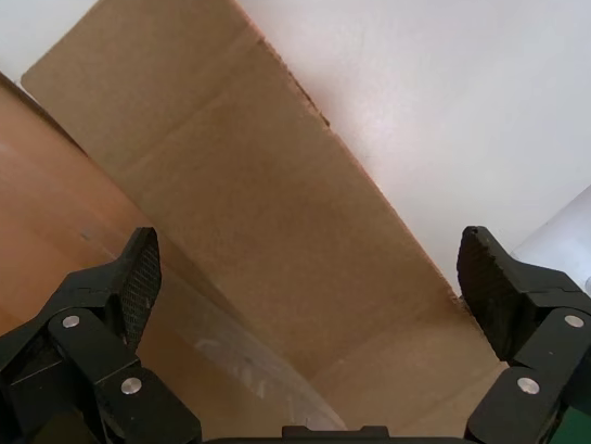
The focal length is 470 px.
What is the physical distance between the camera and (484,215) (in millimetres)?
399

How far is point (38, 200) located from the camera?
253 millimetres

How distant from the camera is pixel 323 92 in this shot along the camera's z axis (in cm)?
32.7

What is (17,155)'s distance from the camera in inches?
10.50

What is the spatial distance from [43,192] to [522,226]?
0.369 meters

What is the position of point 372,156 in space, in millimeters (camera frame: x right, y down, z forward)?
(57, -49, 356)

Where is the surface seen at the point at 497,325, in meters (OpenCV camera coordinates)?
(0.055, 0.028, 0.133)

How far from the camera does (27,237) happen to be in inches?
8.97

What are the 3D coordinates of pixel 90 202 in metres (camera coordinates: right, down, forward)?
(-0.128, -0.012, 0.288)

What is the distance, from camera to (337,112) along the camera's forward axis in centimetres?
33.5

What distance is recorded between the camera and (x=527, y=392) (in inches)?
3.41

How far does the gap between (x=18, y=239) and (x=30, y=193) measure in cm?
4.0

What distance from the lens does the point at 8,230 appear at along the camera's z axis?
0.221m

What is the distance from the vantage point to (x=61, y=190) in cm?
27.4
